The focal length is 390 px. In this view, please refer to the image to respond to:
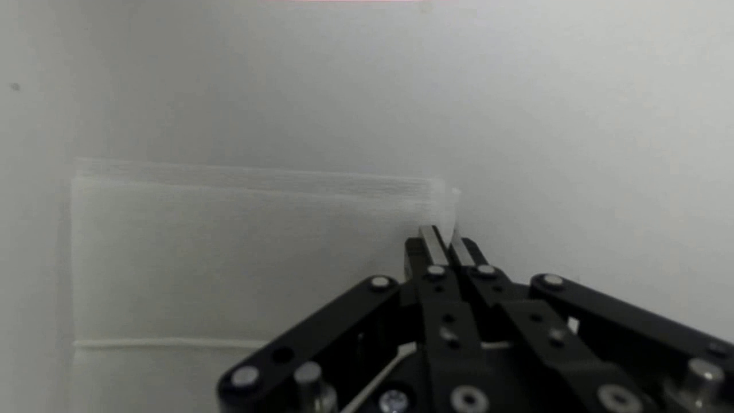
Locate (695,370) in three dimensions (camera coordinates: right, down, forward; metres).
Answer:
(0.070, 0.035, 0.083)

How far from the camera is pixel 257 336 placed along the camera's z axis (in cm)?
16.5

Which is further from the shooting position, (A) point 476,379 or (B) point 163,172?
(B) point 163,172

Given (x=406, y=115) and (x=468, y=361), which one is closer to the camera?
(x=468, y=361)

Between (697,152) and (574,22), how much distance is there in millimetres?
77

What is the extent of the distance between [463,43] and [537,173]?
0.06 m

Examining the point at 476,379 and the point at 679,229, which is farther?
the point at 679,229

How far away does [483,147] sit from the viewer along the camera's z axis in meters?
0.16

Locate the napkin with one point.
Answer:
[229, 258]

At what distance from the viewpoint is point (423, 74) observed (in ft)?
0.51

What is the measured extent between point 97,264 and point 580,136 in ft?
0.67

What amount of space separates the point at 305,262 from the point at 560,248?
10.8cm

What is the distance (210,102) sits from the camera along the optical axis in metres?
0.15

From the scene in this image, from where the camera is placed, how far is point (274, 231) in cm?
16.0

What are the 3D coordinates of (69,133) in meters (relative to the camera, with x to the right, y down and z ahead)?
(-0.112, -0.028, 0.151)

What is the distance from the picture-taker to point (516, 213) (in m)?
0.16

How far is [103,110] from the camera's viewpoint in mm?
150

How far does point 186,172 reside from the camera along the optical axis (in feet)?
0.51
